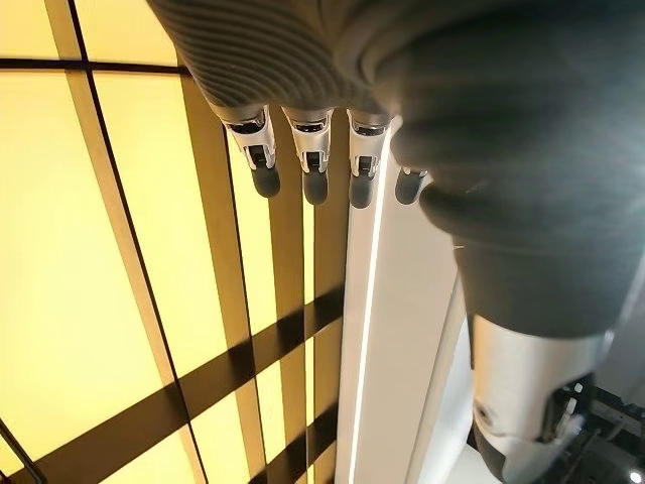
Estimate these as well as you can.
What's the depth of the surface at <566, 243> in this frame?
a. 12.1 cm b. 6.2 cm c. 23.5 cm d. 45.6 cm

b

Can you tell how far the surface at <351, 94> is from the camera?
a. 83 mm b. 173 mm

a

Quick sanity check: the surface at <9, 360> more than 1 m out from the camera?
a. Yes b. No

b

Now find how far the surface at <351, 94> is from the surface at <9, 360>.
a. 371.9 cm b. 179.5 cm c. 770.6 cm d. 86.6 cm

d

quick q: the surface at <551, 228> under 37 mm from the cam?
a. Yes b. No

b

